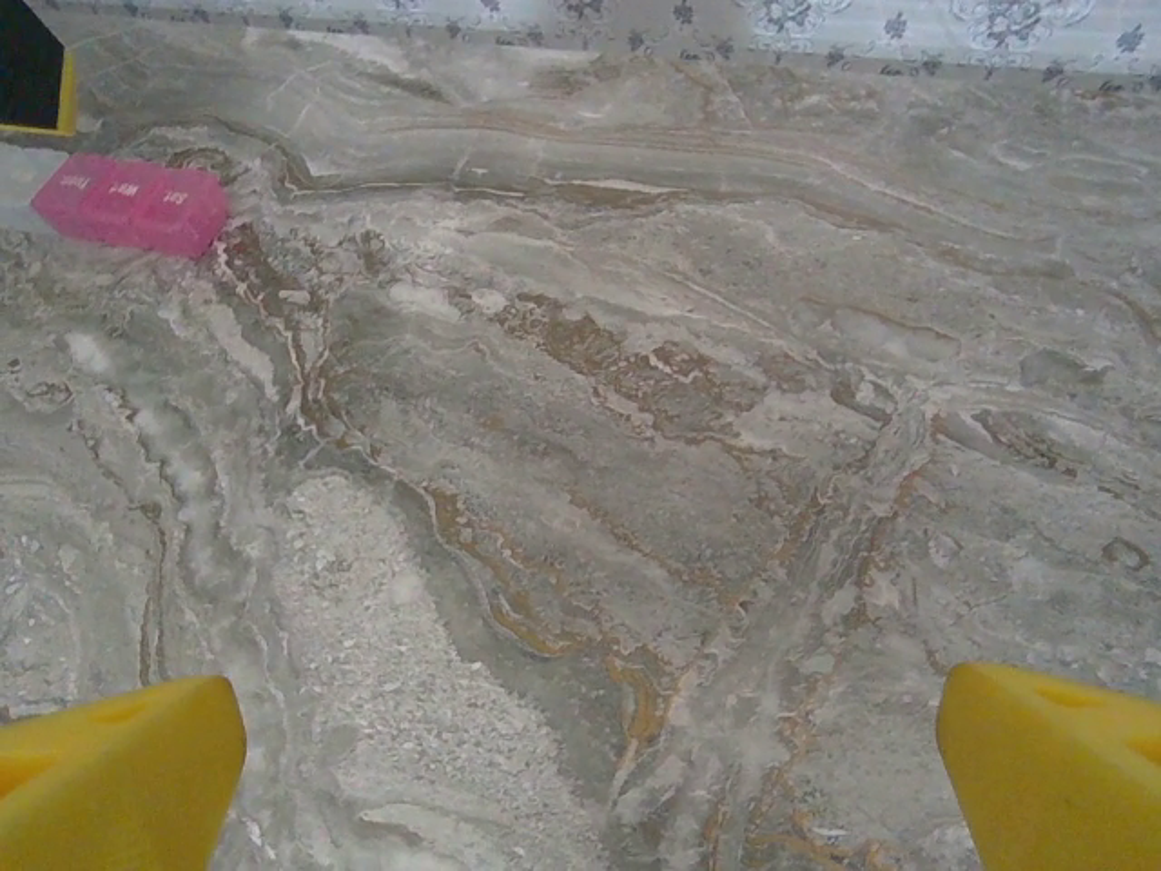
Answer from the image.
### How long is the pink strip please?
(A) 9.1 centimeters (B) 4.6 centimeters (C) 2.3 centimeters (D) 1.2 centimeters
A

### How wide is the pink strip from the gripper's point of view?
(A) 2.3 centimeters (B) 1.2 centimeters (C) 4.4 centimeters
C

### What's the z-distance of the pink strip from the camera?
(A) 67.5 centimeters (B) 33.9 centimeters
B

